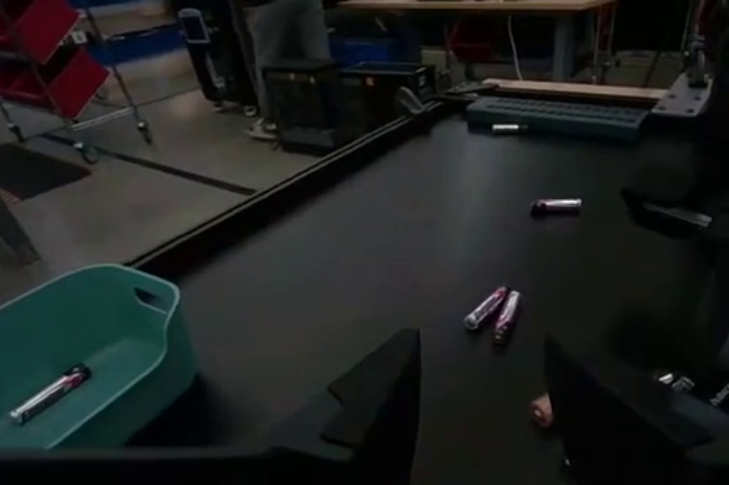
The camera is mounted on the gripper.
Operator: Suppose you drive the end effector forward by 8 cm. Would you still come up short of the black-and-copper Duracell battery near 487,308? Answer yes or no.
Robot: Yes.
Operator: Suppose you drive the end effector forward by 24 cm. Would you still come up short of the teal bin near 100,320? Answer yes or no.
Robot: No.
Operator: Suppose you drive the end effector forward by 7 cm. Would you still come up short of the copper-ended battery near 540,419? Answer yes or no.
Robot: Yes.
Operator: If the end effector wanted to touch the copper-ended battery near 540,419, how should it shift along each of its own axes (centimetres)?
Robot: 4.2 right / 9.9 down / 10.3 forward
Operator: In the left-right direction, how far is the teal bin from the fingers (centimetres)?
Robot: 22.2 left
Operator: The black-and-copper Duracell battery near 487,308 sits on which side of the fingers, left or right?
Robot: right
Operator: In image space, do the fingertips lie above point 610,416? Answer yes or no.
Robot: Yes.
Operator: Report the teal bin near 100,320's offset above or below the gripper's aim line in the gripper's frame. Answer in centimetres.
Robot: 7.6 down
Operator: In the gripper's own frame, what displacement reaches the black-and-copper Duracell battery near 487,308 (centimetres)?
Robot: 2.2 right / 7.6 down / 18.7 forward
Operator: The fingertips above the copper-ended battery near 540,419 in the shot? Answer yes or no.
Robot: Yes.
